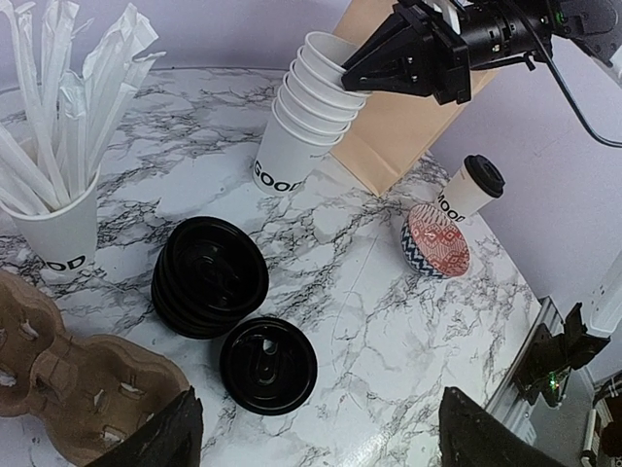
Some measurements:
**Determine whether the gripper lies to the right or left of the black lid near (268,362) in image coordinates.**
right

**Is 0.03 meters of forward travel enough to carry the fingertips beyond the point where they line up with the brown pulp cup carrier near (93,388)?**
no

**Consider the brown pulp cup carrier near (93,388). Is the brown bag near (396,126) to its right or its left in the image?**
right

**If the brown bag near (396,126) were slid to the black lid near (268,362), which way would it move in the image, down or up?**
down

